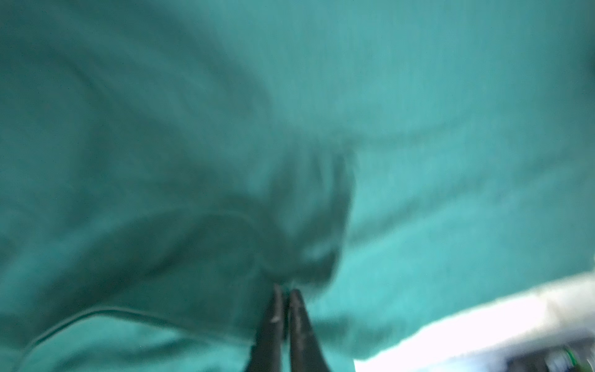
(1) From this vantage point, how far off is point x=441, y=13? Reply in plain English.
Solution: About 132 millimeters.
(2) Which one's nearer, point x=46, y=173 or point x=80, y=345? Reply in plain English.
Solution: Point x=46, y=173 is closest.
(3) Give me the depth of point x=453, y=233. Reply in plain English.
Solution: I'd estimate 183 millimeters.
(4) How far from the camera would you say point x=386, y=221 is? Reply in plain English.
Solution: I'd say 158 millimeters.
